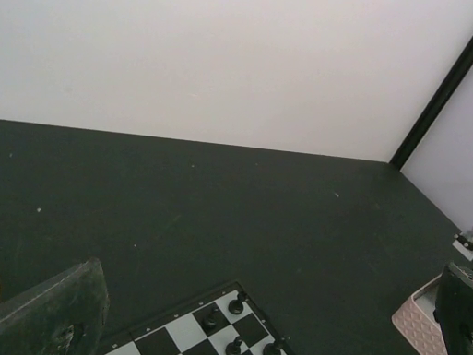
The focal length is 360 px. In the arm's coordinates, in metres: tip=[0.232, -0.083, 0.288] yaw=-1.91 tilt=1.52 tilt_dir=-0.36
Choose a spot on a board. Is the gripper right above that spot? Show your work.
Board: at (171, 347)
Going straight down, the gripper lands: below the picture
Error right in the picture ≈ 0.001 m
Error up in the picture ≈ 0.145 m
Picture right, in the arm's axes = (cos(yaw), sin(yaw)) = (cos(-1.91), sin(-1.91)) = (-0.333, -0.943)
Picture up, in the arm's axes = (-sin(yaw), cos(yaw)) = (0.943, -0.333)
Move = error right · picture right + error up · picture up = 0.001 · (-0.333, -0.943) + 0.145 · (0.943, -0.333) = (0.136, -0.049) m
New position = tip + move = (0.232, -0.083) + (0.136, -0.049) = (0.368, -0.132) m
Length of the move = √(0.136² + (-0.049)²) = 0.145 m
Lined up (within 0.02 m)? 0.145 ≥ 0.02, so no
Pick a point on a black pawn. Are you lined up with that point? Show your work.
Black pawn: at (233, 348)
Going straight down, the gripper lands: below the picture
Error right in the picture ≈ 0.060 m
Error up in the picture ≈ 0.155 m
Picture right, in the arm's axes = (cos(yaw), sin(yaw)) = (cos(-1.91), sin(-1.91)) = (-0.333, -0.943)
Picture up, in the arm's axes = (-sin(yaw), cos(yaw)) = (0.943, -0.333)
Move = error right · picture right + error up · picture up = 0.060 · (-0.333, -0.943) + 0.155 · (0.943, -0.333) = (0.126, -0.108) m
New position = tip + move = (0.232, -0.083) + (0.126, -0.108) = (0.358, -0.191) m
Length of the move = √(0.126² + (-0.108)²) = 0.166 m
Lined up (within 0.02 m)? 0.166 ≥ 0.02, so no
